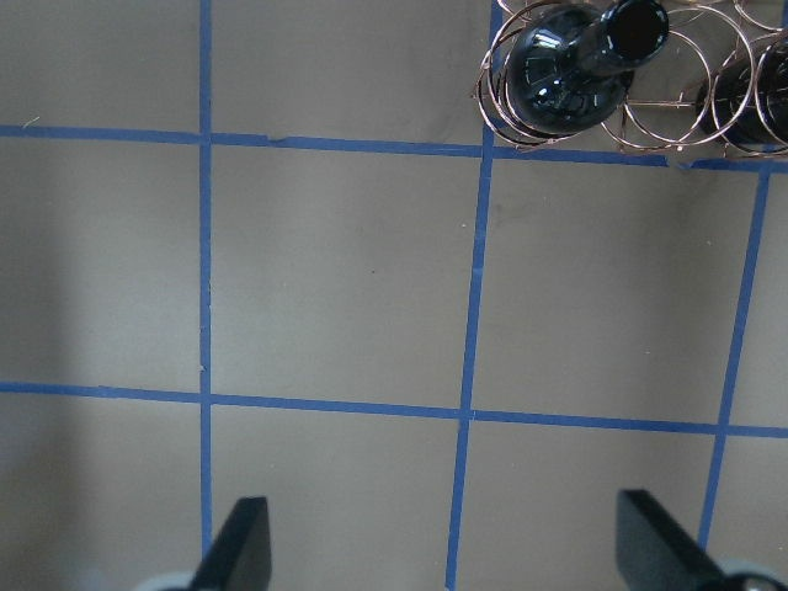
Operator: Give me the fingertip distance to the bottle at x=573, y=60. Roughly is fine. Say it as you would aloud.
Robot: nine inches
